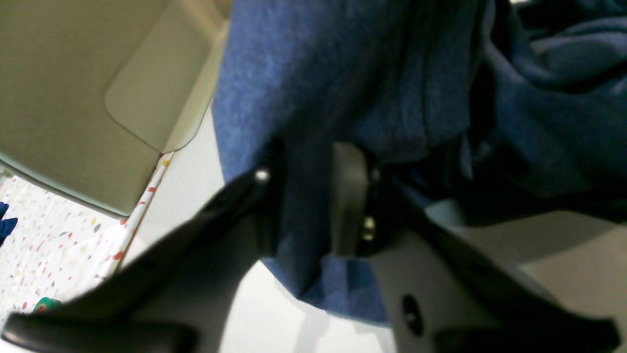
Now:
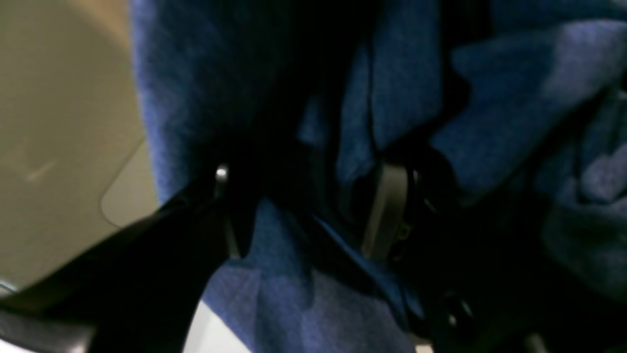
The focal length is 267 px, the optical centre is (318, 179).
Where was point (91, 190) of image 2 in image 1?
[99, 87]
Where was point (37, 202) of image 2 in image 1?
[49, 88]
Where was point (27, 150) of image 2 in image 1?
[35, 32]
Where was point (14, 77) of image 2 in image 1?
out of view
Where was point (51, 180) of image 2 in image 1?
[60, 68]
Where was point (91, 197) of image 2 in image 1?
[98, 93]
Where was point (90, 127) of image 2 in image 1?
[95, 20]
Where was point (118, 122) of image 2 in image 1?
[122, 20]
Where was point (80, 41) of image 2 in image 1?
out of view
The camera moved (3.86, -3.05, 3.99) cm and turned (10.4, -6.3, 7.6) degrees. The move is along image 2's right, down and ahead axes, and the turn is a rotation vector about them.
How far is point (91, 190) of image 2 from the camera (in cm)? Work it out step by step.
Match in image 1: (99, 87)
Lens distortion: small
With the camera's turn undone = (99, 87) rotated by (-10.4, 6.3, -7.6) degrees = (144, 168)
Parallax in x = 144 − 91 = 53 px
Pixels from centre = 144 − 318 = -174 px
Depth = (focal length × move right − pixels from centre × move ahead) / parallax = (267 × 3.86 − (-174) × 3.99) / 53 = (1030.62 − (-694.26)) / 53 = 1724.88 / 53 = 32.5 cm
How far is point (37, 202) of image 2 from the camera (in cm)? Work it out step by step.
Match in image 1: (49, 88)
Lens distortion: too large to triangulate
Depth ≈ 27.9 cm
